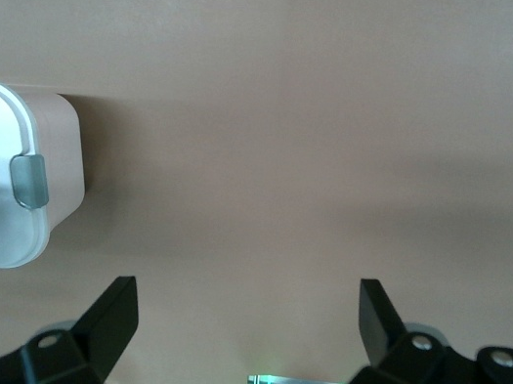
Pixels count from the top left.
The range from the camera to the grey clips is 444 mm.
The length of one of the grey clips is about 66 mm.
